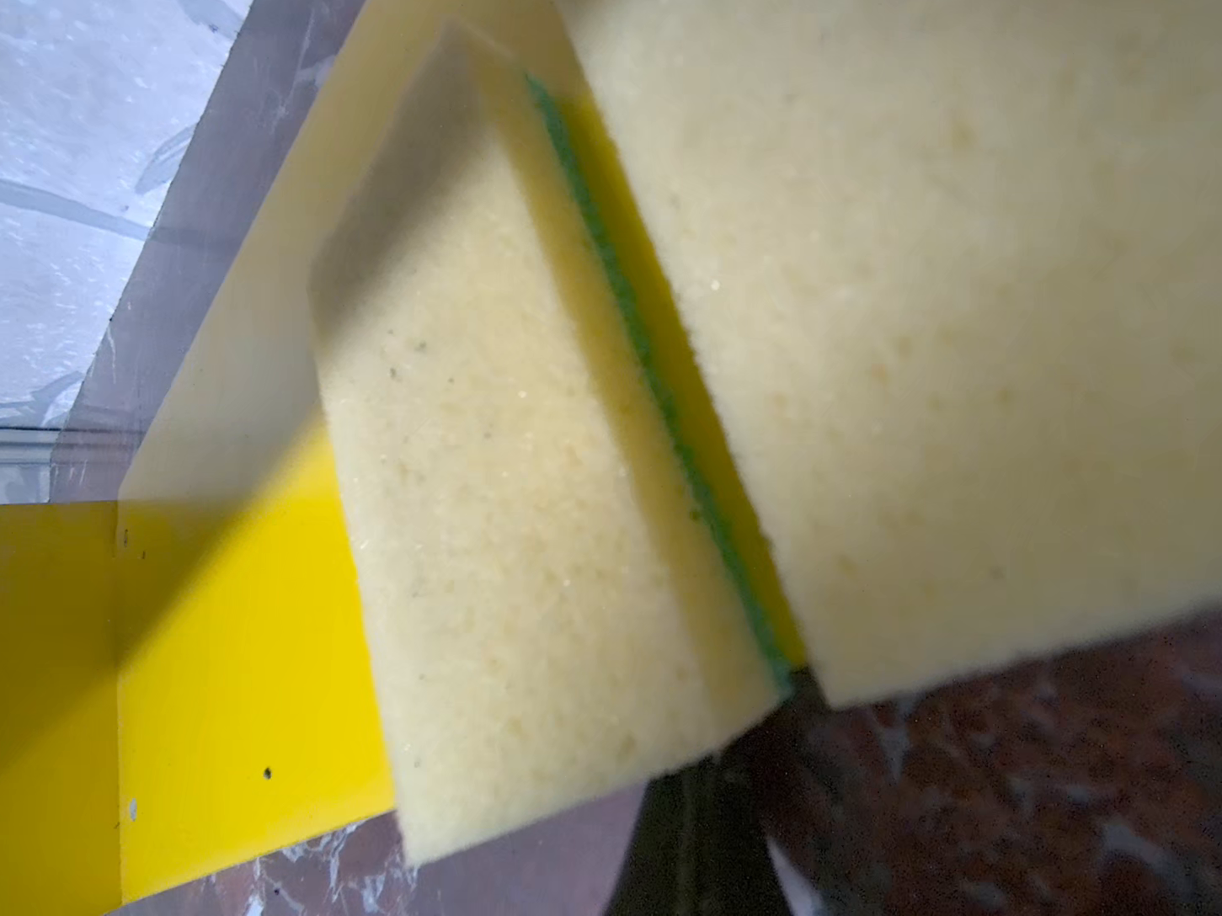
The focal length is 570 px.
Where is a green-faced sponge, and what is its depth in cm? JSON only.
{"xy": [531, 475], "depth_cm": 8.0}
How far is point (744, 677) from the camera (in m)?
0.067
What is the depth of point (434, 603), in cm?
9.1
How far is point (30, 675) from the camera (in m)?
0.287
